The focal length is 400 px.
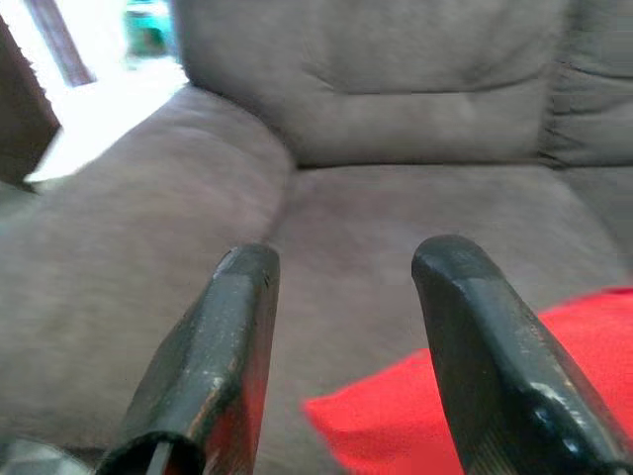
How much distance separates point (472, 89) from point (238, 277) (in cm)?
71.5

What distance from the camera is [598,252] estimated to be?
510 millimetres

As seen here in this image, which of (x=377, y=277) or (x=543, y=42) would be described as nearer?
(x=377, y=277)

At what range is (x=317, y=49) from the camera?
2.166 feet

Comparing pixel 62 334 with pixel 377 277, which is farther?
pixel 377 277

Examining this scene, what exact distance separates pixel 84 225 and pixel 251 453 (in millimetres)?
443

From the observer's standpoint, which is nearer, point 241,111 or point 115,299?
point 115,299

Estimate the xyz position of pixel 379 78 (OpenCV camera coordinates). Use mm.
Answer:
(100, -265, 674)

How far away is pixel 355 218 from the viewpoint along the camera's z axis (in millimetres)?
603

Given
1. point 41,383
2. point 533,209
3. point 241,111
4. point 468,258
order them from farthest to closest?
point 241,111 > point 533,209 > point 41,383 > point 468,258

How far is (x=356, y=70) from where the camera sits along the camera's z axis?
0.671m

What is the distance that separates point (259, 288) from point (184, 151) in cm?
54.0

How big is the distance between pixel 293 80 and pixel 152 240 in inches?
15.19

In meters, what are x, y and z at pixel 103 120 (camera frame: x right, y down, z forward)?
(-0.600, -0.323, 1.111)

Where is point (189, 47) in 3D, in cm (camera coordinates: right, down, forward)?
(-22.6, -32.8, 69.4)

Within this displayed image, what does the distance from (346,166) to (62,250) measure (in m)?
0.483

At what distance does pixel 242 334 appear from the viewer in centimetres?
6.1

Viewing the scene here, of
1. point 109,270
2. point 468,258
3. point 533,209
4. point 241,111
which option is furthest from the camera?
point 241,111

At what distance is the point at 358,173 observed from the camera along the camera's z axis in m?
0.712

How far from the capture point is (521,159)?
28.93 inches

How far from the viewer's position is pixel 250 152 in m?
0.644

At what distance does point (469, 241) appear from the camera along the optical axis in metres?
0.094

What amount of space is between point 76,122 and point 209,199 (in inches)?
33.23
